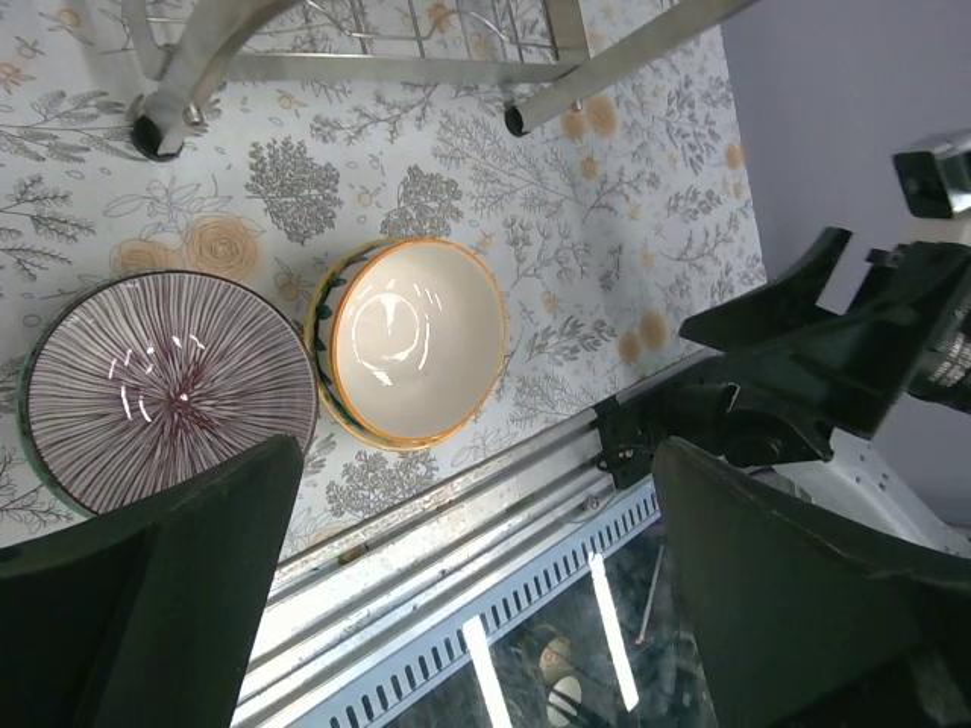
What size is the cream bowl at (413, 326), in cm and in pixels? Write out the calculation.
True size ~ 11.1 cm
Edge pixels: (408, 241), (416, 444)
Size in the image = sqrt((416 - 408)**2 + (444 - 241)**2) = 203 px
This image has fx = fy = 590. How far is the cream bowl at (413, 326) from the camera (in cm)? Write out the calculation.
Depth = focal length * true size / size in the image = 590 * 11.1 / 203 = 32.3 cm
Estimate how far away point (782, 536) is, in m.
0.087
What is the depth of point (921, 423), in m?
0.691
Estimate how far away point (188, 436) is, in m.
0.291
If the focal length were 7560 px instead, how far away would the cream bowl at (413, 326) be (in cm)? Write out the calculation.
Depth = focal length * true size / size in the image = 7560 * 11.1 / 203 = 413.4 cm
